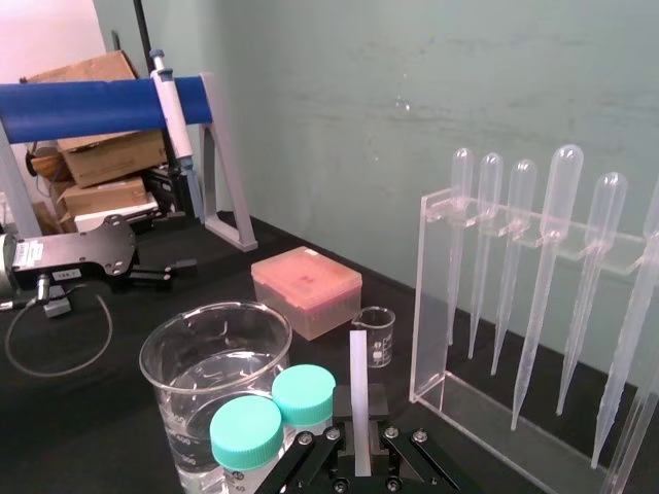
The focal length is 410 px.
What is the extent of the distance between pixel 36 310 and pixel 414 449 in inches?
22.59

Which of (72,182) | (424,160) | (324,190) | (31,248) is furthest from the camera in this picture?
(72,182)

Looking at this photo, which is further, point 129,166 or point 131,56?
point 131,56

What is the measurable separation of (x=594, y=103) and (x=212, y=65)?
3.918ft

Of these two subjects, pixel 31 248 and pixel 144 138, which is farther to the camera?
pixel 144 138

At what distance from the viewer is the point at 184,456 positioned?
0.815 ft

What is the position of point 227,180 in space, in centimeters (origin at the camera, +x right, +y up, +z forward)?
(-17.1, 11.8, 65.2)

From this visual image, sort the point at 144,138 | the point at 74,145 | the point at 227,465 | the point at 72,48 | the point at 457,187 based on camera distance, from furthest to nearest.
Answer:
the point at 72,48 → the point at 144,138 → the point at 74,145 → the point at 457,187 → the point at 227,465

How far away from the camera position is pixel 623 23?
49.9cm

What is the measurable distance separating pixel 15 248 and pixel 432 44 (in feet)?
2.232

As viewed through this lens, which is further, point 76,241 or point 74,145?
point 74,145

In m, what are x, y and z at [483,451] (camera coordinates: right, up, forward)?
(0.116, -0.153, 0.311)

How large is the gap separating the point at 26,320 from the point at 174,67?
4.600ft

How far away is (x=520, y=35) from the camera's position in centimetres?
59.3

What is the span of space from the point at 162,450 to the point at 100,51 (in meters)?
2.609

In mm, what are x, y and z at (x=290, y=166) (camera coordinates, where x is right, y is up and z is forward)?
(-124, 253, 1175)

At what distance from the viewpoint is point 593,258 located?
0.215m

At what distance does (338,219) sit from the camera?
42.41 inches

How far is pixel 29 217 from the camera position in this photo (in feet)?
1.603

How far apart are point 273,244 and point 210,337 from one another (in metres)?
0.401

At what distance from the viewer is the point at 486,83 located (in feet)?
2.148

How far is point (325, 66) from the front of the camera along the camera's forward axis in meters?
0.934

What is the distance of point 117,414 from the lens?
359mm
